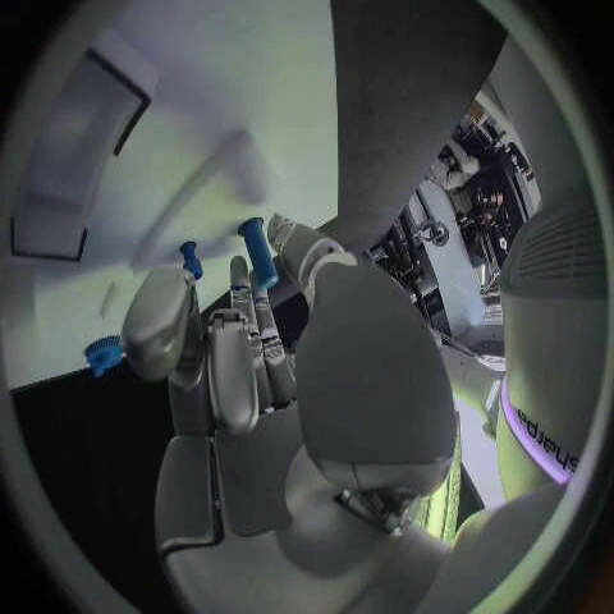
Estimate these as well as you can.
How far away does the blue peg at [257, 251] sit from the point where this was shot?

~12.0 centimeters

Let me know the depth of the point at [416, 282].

~53.4 centimeters

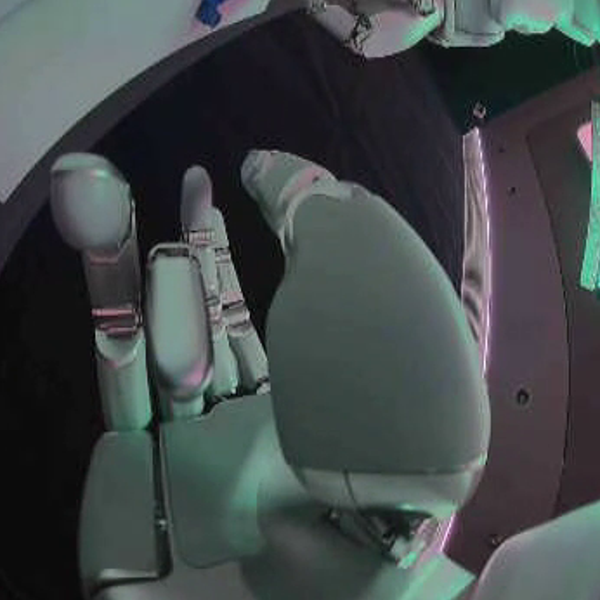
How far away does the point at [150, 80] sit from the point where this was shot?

~17.6 centimeters

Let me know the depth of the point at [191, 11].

~13.3 centimeters

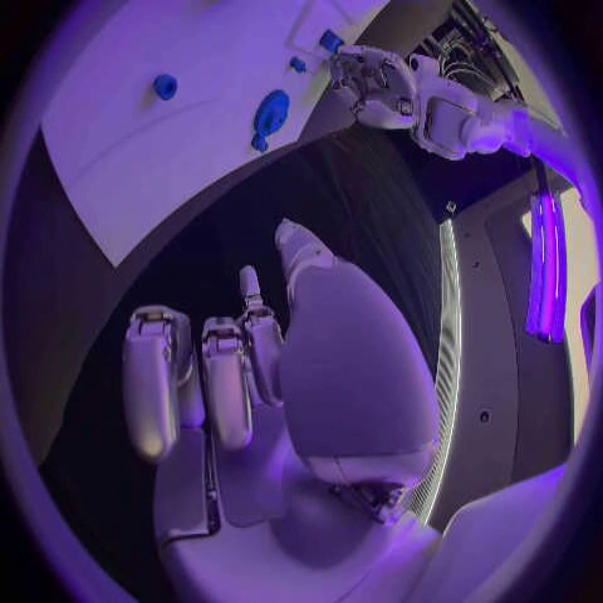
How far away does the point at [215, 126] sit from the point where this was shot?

~13.0 centimeters

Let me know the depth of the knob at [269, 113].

~16.8 centimeters

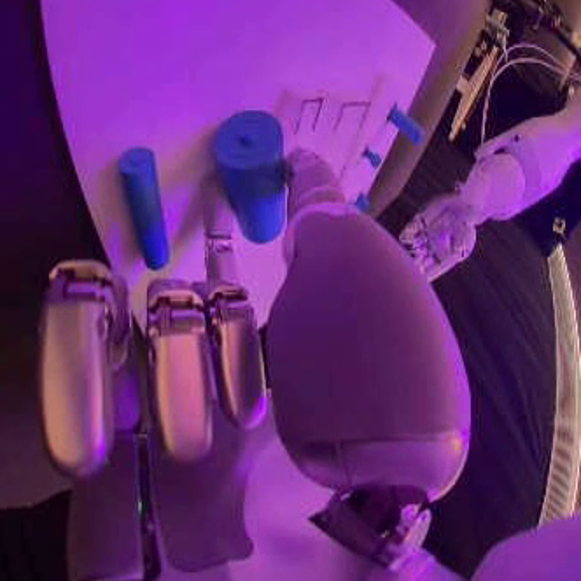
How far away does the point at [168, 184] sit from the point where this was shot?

~10.0 centimeters

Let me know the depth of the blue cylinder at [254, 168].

~9.3 centimeters

